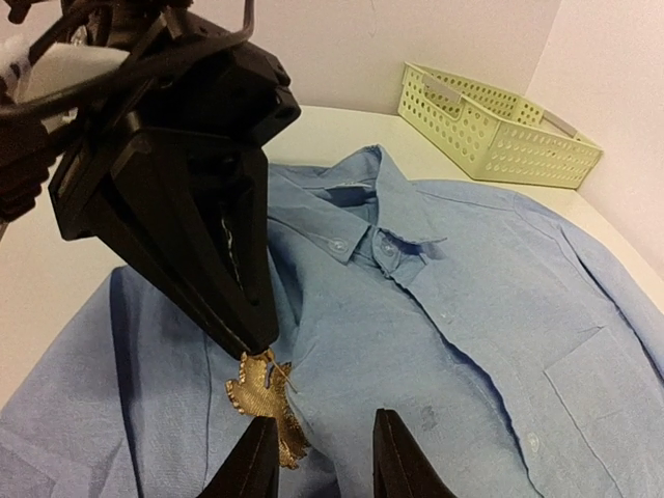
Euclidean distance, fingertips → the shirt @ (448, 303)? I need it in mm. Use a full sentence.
The distance separating the shirt from the fingertips is 146 mm.

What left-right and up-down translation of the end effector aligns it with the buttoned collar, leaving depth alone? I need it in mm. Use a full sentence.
Aiming the tool tip at the buttoned collar without moving forward requires 13 mm left and 7 mm up.

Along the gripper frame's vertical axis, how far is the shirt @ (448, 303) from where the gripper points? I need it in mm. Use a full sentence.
For the arm to point straight at the shirt @ (448, 303), its up/down shift in the gripper's own frame is 38 mm down.

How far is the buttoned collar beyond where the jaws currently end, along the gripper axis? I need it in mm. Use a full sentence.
The approach-axis offset between the TCP and the buttoned collar is 173 mm.

